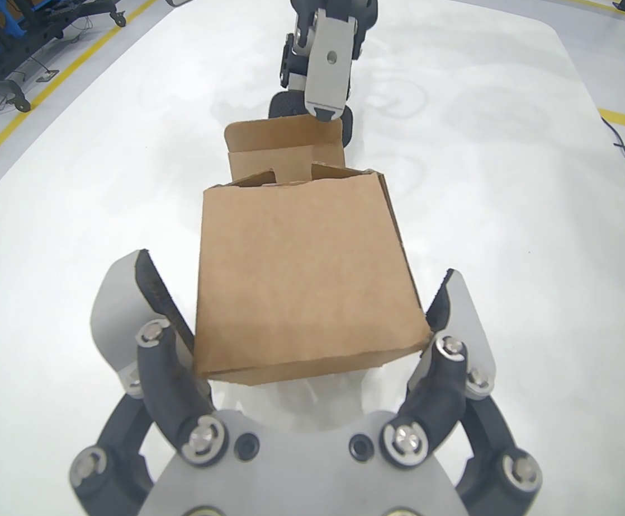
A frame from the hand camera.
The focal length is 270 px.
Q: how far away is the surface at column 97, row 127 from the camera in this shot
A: approximately 26.1 cm
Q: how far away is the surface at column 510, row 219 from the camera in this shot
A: approximately 21.6 cm
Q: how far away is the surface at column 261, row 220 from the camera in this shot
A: approximately 11.5 cm
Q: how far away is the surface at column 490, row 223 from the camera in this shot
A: approximately 21.4 cm
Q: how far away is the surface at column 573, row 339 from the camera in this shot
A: approximately 17.1 cm
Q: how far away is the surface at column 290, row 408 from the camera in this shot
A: approximately 15.1 cm
